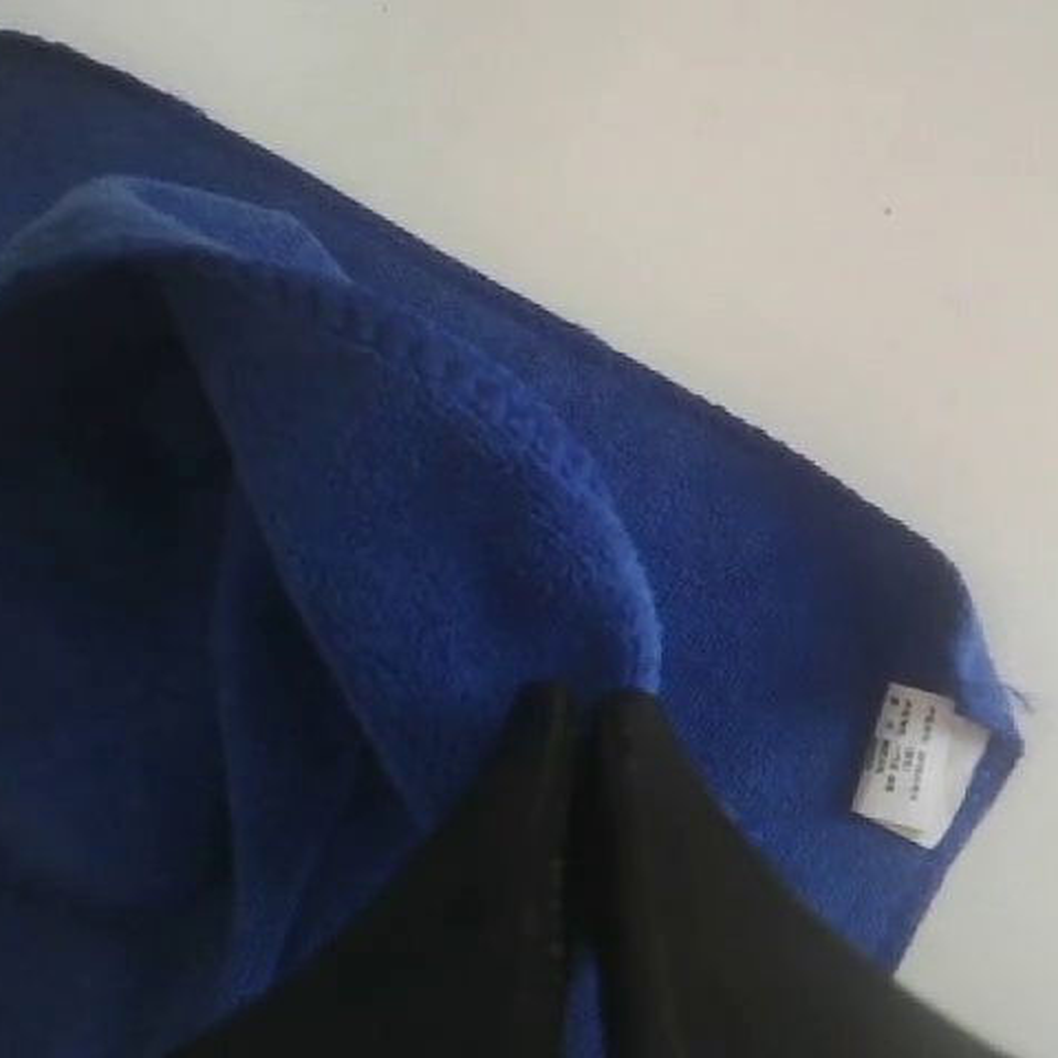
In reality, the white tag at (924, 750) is 1.9 centimeters wide.
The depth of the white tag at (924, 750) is 20.0 centimeters.
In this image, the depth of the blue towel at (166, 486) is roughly 20.1 centimeters.
